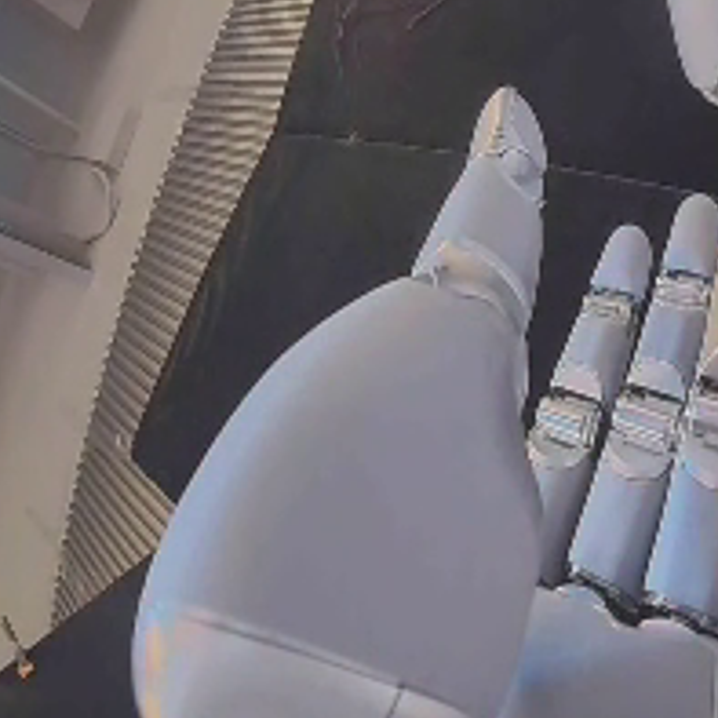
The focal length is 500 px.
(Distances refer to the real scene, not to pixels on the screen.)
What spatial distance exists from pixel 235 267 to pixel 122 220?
2.580 feet

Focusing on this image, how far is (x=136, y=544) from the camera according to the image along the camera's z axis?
128.3 centimetres

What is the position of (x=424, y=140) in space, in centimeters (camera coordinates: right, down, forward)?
(11.7, -33.0, 88.2)

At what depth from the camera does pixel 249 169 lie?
1279 millimetres

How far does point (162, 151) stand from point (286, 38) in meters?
0.569

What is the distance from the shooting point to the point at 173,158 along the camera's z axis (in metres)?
1.539

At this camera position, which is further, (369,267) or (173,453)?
(173,453)

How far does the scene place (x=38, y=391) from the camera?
165.9 centimetres

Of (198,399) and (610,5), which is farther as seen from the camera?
(198,399)

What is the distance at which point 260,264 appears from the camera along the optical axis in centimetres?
106.5

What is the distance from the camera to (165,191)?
151.9 cm

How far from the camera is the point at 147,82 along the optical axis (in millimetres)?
1729

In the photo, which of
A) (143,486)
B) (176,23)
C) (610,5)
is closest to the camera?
(610,5)

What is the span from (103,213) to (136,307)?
16.55 inches

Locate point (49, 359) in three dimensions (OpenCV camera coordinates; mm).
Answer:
(-1142, 21, 1660)

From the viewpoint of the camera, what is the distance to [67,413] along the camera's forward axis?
62.52 inches

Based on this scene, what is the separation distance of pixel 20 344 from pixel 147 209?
69.9 cm

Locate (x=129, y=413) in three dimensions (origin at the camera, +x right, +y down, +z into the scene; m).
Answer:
(-0.681, 0.135, 1.401)

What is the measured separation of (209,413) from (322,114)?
57.8 cm

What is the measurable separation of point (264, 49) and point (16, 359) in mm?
1295

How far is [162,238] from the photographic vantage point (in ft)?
4.832

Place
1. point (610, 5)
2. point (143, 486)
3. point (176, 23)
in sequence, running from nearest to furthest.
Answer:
point (610, 5) < point (143, 486) < point (176, 23)

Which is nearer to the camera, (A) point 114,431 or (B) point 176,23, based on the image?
(A) point 114,431
